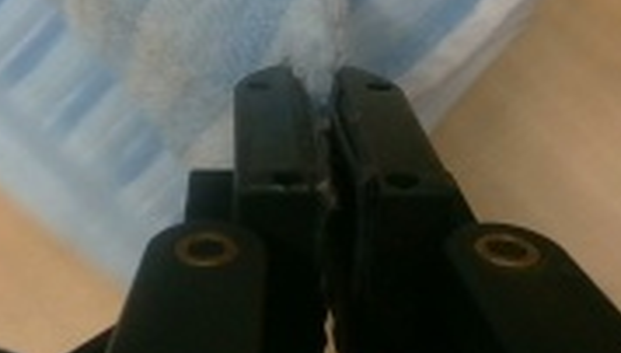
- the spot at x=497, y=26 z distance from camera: 0.178 metres
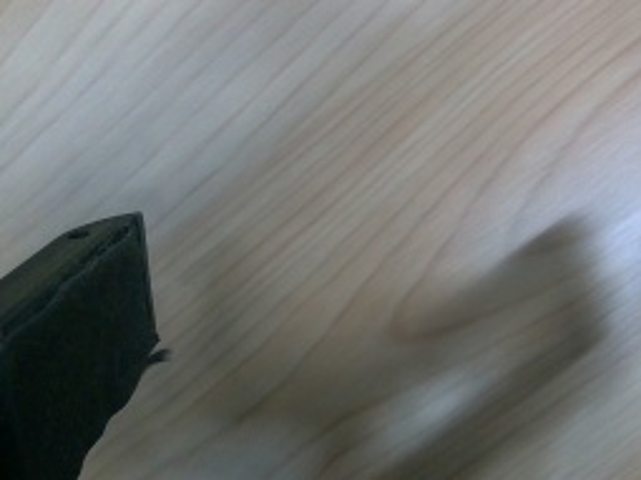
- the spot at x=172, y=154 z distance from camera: 0.118 metres
